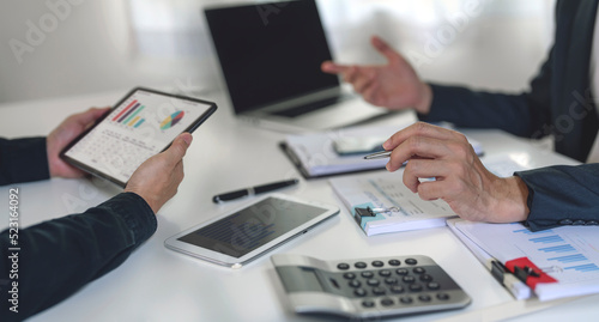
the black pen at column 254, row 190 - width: 1.0 centimeters
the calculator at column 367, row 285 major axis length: 19.9 centimeters
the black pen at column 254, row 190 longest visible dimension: 12.0 centimeters
